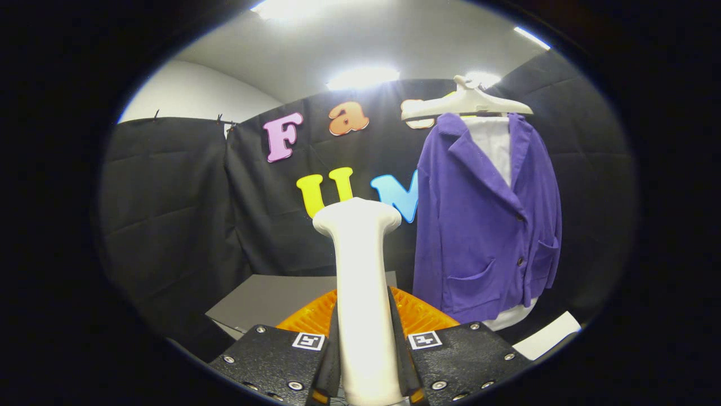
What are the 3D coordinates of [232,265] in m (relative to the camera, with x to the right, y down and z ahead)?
(-0.740, 0.351, 0.792)

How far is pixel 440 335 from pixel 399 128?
1013 mm

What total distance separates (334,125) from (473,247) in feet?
3.060

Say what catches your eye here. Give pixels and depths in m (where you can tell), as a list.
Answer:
- garment steamer (360, 265)
- white shirt (495, 144): 0.308 m
- white sheet (549, 335)
- purple jacket (479, 225): 0.327 m
- white hanger (467, 102)

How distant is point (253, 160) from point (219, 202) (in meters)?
0.340

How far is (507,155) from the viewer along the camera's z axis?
301mm

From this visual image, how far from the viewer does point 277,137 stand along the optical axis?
91.2 centimetres

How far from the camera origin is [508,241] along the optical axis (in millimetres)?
315

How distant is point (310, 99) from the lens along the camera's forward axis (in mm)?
897

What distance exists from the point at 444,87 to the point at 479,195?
1052 millimetres

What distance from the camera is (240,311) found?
0.313 m

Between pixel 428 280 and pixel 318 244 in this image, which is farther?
pixel 318 244

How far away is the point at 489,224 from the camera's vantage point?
0.321m

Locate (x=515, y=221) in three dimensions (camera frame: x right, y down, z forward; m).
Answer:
(0.324, 0.028, 0.301)

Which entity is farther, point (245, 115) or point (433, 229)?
point (245, 115)

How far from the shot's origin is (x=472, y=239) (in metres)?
0.334

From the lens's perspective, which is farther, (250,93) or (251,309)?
(250,93)

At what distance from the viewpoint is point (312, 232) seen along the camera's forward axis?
92.7cm
